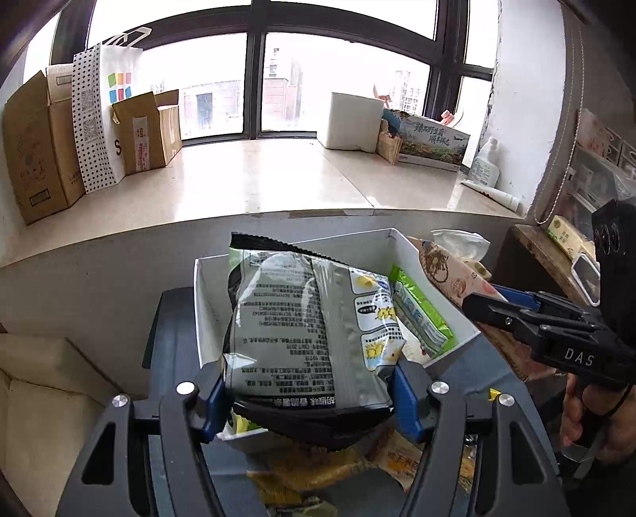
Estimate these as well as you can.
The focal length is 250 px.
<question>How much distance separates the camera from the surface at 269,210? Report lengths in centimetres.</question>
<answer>Approximately 34.6 centimetres</answer>
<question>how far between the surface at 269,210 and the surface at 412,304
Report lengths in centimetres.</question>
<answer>Approximately 24.6 centimetres</answer>
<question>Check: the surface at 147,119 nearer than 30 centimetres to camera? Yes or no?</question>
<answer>No</answer>
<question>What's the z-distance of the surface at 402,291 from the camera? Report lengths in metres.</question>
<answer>Approximately 0.342 metres</answer>
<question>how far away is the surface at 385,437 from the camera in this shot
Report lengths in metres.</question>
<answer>Approximately 0.234 metres</answer>
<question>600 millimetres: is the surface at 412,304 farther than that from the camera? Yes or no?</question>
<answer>No</answer>
